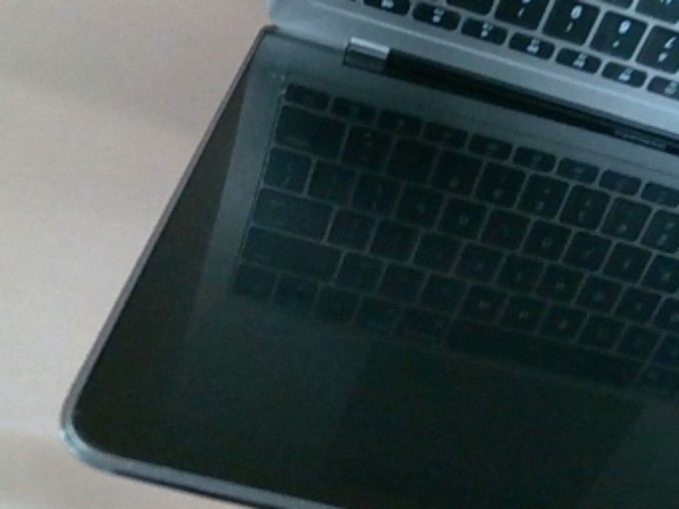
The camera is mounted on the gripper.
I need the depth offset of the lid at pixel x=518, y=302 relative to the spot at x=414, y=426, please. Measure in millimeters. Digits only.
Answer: 41
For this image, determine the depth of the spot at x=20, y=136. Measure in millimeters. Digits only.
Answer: 329
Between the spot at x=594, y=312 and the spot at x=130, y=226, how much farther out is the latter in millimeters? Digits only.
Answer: 141
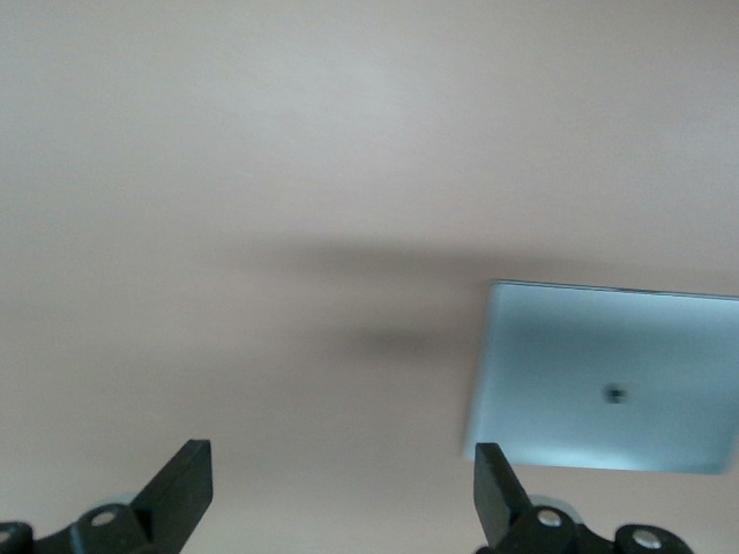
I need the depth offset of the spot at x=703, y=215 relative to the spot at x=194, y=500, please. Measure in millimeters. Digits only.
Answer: 301
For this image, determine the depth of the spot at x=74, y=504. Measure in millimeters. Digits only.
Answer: 501
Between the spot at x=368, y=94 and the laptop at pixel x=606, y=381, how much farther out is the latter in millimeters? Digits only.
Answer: 72
